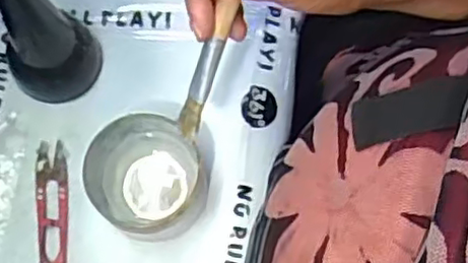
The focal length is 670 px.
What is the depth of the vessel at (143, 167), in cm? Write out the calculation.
Endpoints: (82, 173), (203, 173)
Actual size ~ 8.9 cm
Apparent size = 203 - 82 = 121 px
Distance from the camera = focal length * actual size / apparent size = 670 * 8.9 / 121 = 49.3 cm
